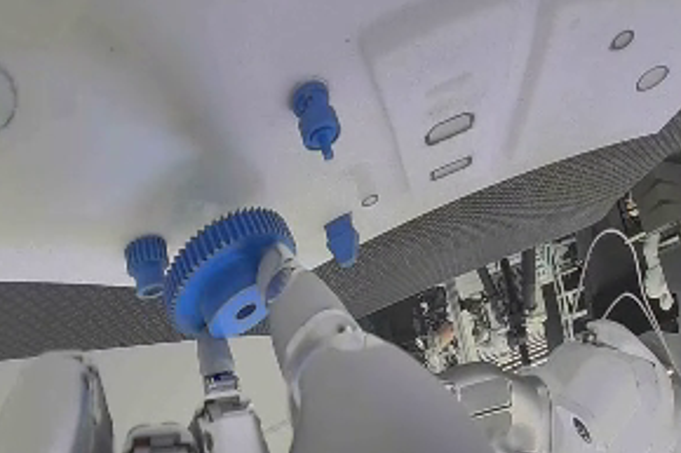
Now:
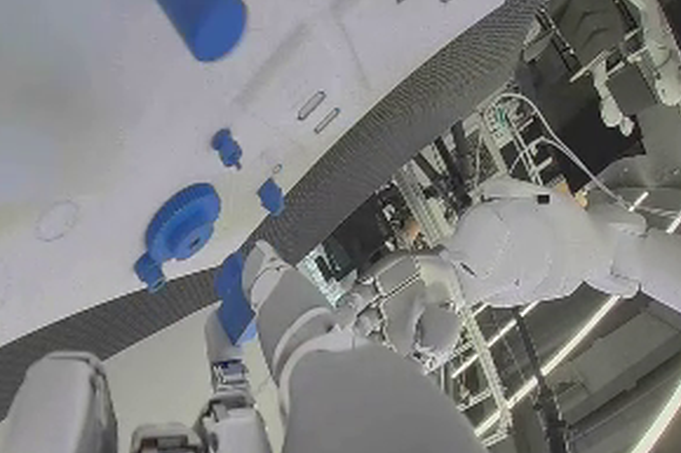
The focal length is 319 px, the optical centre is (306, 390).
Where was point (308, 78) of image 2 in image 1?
[472, 76]
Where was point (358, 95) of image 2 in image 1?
[497, 153]
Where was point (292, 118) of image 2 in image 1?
[419, 132]
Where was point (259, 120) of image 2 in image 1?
[377, 102]
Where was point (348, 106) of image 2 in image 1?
[481, 163]
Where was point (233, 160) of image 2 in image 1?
[321, 142]
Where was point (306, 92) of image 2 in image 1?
[456, 99]
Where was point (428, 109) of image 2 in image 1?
[531, 217]
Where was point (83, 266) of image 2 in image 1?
[33, 212]
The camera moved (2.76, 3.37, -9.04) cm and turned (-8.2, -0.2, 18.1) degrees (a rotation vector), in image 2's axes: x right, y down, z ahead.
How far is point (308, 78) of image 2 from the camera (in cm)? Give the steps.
Same point in image 1: (472, 76)
Lens distortion: too large to triangulate
Depth by eye ~ 16.5 cm
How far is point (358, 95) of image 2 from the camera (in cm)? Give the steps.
Same point in image 1: (497, 153)
Lens distortion: too large to triangulate
Depth by eye ~ 22.2 cm
